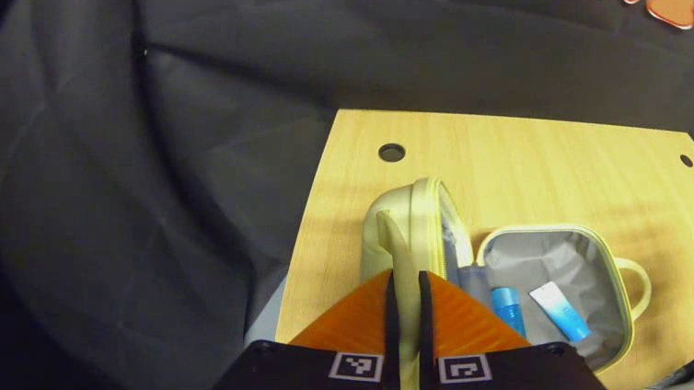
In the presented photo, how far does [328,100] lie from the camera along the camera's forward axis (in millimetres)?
657

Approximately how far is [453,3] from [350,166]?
1.289ft

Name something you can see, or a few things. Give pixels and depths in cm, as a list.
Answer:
- white-and-blue tube (560, 311): 32.5 cm
- blue tube (506, 310): 33.4 cm
- wooden table (560, 172): 50.4 cm

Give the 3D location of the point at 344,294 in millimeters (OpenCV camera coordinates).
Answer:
(-9, 169, 418)

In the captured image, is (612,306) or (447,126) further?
(447,126)

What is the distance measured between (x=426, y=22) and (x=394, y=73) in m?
0.15

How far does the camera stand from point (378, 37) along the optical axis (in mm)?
443

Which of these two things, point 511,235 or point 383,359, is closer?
point 383,359

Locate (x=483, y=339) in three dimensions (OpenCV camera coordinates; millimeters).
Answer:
(43, 60, 83)

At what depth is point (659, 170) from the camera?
42.6 centimetres

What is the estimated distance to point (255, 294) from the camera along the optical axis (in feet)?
3.56

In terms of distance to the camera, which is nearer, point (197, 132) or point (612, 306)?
point (612, 306)

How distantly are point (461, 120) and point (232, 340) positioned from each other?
111.9cm

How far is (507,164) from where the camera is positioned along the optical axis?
1.781ft

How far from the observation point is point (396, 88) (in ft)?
1.88

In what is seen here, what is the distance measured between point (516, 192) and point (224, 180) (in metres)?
0.72

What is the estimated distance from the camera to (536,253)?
0.40 meters

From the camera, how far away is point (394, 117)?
2.230 feet
